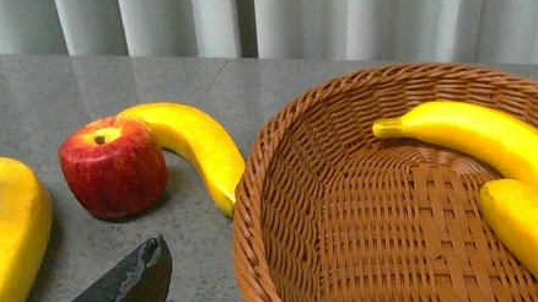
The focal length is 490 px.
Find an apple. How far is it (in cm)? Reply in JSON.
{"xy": [112, 162], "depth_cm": 32.2}
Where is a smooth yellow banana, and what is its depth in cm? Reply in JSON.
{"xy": [480, 131], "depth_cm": 36.5}
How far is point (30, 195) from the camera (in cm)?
31.9
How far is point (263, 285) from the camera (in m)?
0.204
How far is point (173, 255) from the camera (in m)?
0.315
